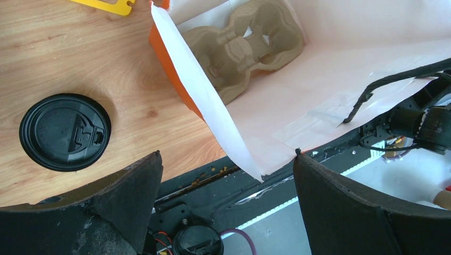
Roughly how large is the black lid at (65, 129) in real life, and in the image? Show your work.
Actual size ≈ 9.7 cm
Opposite edges: (55, 169), (74, 94)
Apparent size = √((74 - 55)² + (169 - 94)²) = 77 px
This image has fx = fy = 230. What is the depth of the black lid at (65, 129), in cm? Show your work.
Depth = focal length · actual size / apparent size = 230 · 9.7 / 77 = 29.0 cm
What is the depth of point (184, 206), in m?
0.41
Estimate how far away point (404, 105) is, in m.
0.52
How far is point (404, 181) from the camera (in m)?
0.63
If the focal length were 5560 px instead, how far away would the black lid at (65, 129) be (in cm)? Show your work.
Depth = focal length · actual size / apparent size = 5560 · 9.7 / 77 = 700.4 cm
